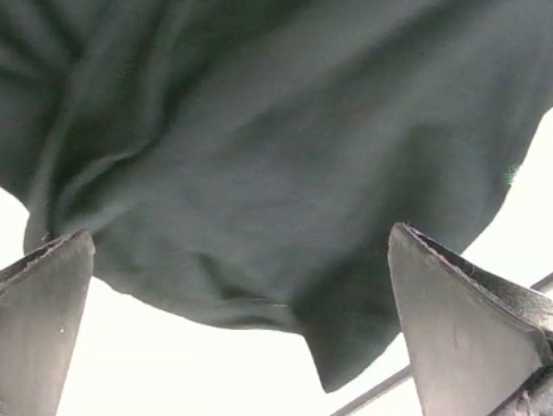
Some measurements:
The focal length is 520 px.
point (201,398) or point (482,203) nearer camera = point (482,203)
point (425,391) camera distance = 125 millimetres
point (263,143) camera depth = 177 millimetres
